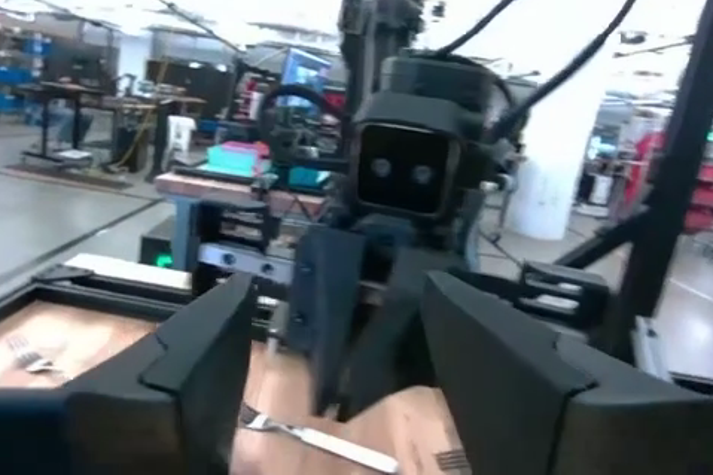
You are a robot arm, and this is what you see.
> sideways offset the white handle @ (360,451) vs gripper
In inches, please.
right: 1.6
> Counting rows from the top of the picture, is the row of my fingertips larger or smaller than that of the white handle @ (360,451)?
smaller
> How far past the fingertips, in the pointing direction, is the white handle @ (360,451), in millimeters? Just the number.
228
